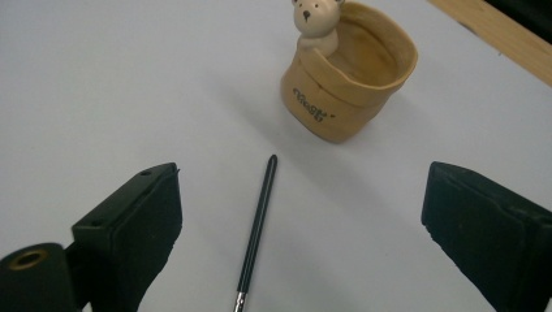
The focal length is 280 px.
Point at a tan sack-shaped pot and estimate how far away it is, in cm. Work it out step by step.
Position in the image: (337, 87)
Endpoints: (300, 120), (391, 21)
Apparent size = √((391 - 300)² + (120 - 21)²) = 134 px
True size ≈ 9.5 cm
Depth = focal length × true size / apparent size = 280 × 9.5 / 134 = 19.9 cm
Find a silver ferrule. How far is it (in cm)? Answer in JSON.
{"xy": [240, 295], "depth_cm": 18.8}
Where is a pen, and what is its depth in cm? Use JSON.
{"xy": [272, 161], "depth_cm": 22.7}
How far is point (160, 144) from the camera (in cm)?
22.5
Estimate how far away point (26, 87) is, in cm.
23.2
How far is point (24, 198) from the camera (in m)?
0.20
